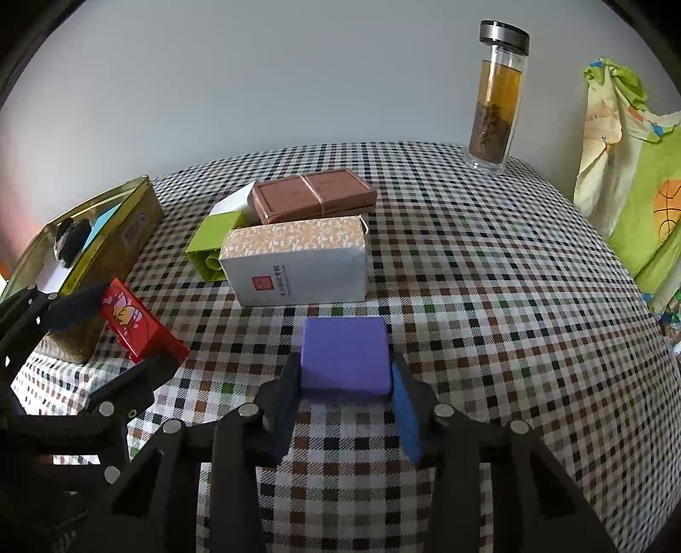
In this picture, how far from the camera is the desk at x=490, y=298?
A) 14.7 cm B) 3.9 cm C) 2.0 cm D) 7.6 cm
A) 14.7 cm
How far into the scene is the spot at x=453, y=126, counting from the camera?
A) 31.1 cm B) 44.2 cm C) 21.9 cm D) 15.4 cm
A) 31.1 cm
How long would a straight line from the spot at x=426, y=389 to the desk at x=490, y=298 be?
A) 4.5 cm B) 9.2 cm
B) 9.2 cm
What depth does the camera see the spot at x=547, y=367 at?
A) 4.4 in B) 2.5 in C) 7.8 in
A) 4.4 in
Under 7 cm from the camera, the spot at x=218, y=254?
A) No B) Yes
A) No
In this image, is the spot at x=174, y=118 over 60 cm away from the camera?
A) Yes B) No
B) No
